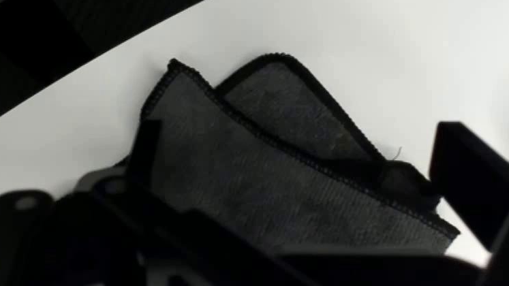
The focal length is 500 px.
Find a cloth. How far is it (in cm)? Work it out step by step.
Location: (232, 160)
Opposite edges: (150, 93), (454, 236)
Size in pixels = √((454 − 150)² + (236 − 93)²) = 336 px
Real size ≈ 15.2 cm
Depth = focal length × real size ÷ size in pixels = 500 × 15.2 ÷ 336 = 22.6 cm
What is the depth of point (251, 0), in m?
0.283
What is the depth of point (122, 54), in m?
0.277
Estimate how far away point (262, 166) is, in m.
0.245
